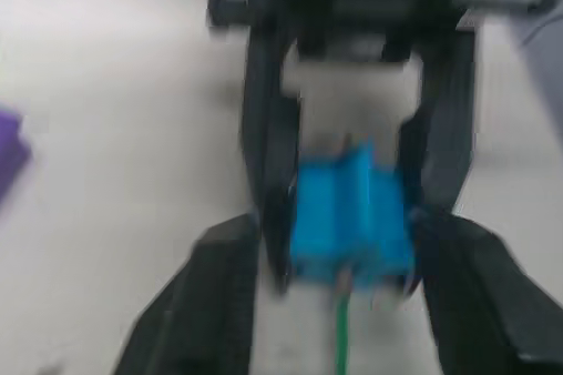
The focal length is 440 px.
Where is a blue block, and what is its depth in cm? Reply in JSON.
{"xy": [349, 219], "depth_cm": 10.8}
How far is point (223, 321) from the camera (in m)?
0.063
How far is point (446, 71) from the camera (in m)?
0.117
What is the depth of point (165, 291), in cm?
7.1
